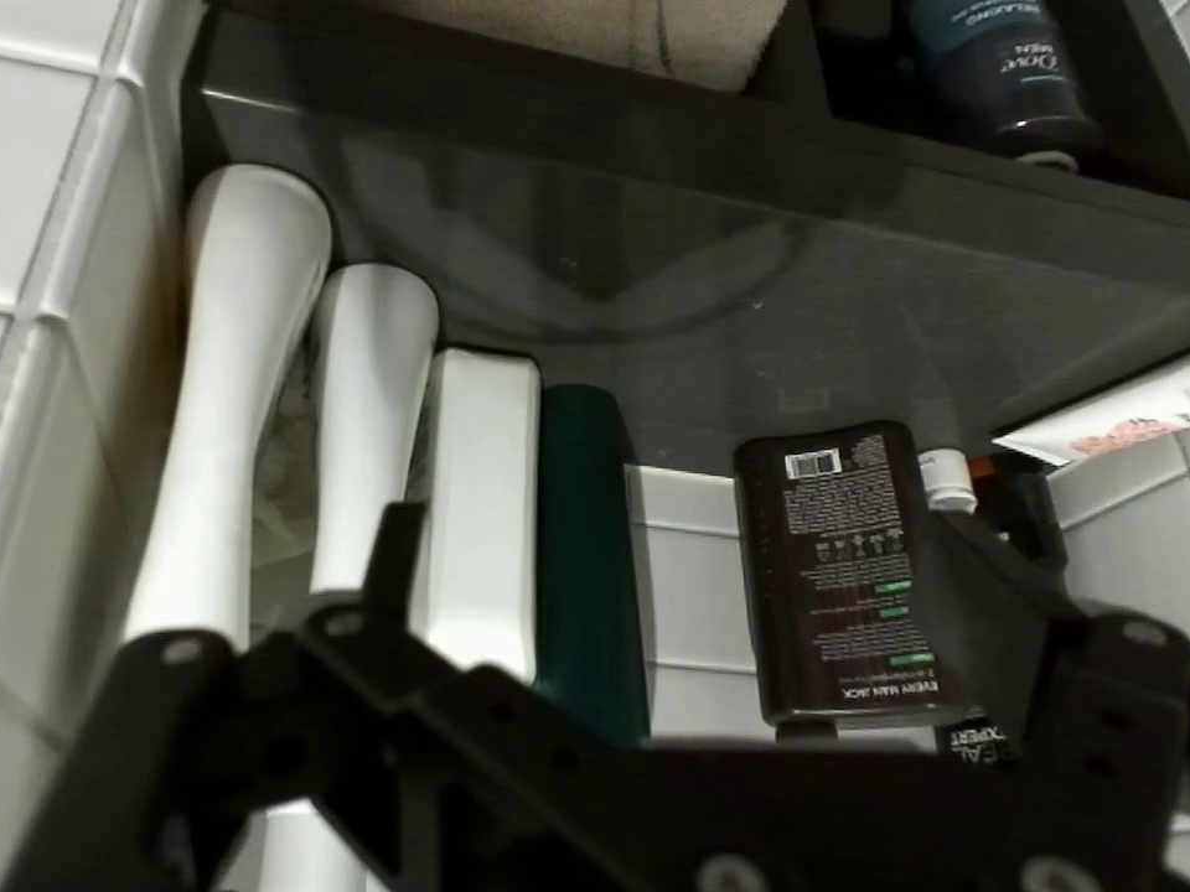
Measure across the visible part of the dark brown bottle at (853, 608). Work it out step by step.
Actual size ~ 13.4 cm
Opposite edges: (828, 432), (870, 721)
Size in pixels = sqrt((870 - 828)**2 + (721 - 432)**2) = 292 px
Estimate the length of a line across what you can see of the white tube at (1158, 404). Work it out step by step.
Actual size ~ 2.7 cm
Opposite edges: (1147, 376), (1170, 432)
Size in pixels = sqrt((1170 - 1147)**2 + (432 - 376)**2) = 61 px
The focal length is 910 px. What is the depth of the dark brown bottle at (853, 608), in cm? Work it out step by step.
Distance from the camera = focal length * actual size / size in pixels = 910 * 13.4 / 292 = 41.8 cm
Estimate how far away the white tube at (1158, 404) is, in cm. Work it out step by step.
Distance from the camera = focal length * actual size / size in pixels = 910 * 2.7 / 61 = 40.3 cm
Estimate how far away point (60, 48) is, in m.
0.232
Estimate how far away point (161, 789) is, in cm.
8.5
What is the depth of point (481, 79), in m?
0.294
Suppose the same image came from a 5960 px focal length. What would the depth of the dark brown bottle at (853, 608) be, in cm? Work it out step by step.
Distance from the camera = focal length * actual size / size in pixels = 5960 * 13.4 / 292 = 273.5 cm
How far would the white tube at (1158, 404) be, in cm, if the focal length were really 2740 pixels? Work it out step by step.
Distance from the camera = focal length * actual size / size in pixels = 2740 * 2.7 / 61 = 121.3 cm
